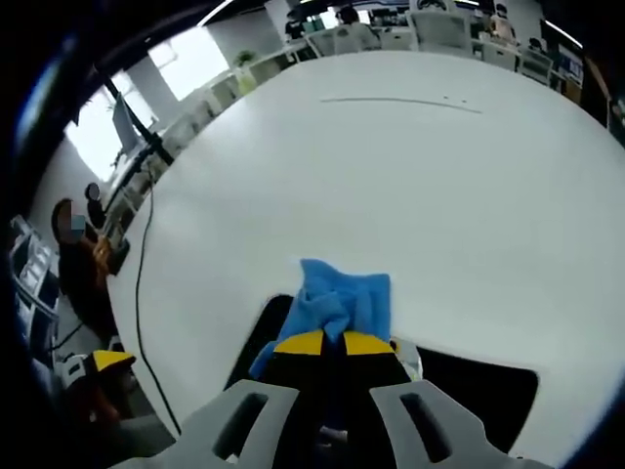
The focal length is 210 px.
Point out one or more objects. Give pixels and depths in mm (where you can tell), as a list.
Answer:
- mirror (483,396)
- blue cleaning cloth (342,301): 114 mm

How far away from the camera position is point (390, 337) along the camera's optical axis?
0.108m

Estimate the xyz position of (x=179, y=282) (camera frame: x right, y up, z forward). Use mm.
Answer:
(-181, -56, 210)

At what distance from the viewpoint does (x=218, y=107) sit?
331.9cm

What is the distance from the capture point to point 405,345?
106 millimetres

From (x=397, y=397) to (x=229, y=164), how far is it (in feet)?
1.221

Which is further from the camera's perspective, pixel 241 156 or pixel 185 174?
pixel 185 174

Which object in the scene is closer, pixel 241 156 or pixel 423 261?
pixel 423 261

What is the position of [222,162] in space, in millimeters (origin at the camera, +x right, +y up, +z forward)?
(-186, 141, 331)

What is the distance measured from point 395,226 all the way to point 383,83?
0.373 meters

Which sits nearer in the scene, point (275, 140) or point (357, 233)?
point (357, 233)

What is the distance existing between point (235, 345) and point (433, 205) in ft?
0.704

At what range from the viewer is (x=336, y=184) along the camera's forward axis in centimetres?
21.0

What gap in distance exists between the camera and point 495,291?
0.112 m

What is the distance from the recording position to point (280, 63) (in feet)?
9.695

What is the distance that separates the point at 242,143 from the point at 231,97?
4541 mm

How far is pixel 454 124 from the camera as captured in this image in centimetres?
21.4

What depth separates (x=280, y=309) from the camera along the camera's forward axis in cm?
15.4
